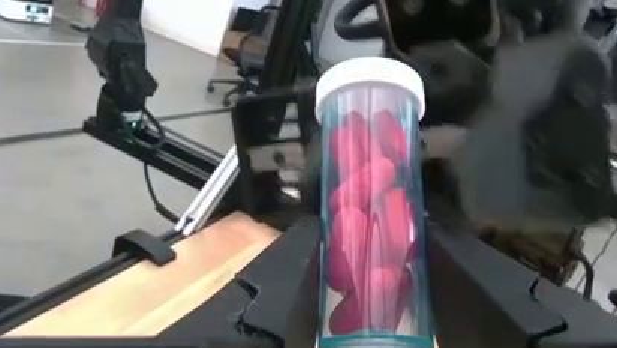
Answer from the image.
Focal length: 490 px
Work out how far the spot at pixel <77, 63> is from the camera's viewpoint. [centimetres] 378.5
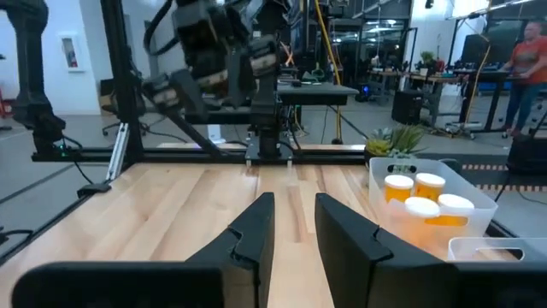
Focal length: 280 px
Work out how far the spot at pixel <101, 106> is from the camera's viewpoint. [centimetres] 467.1
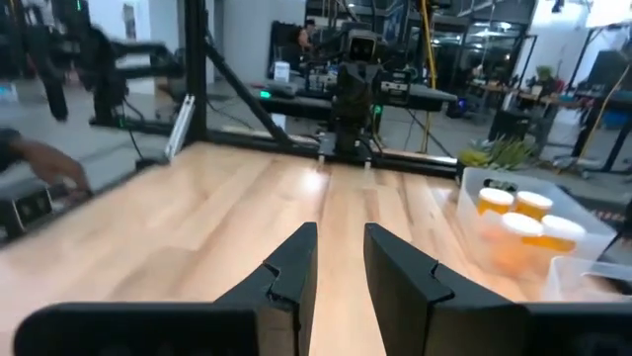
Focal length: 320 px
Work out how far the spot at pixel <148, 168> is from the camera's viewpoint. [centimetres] 58.3
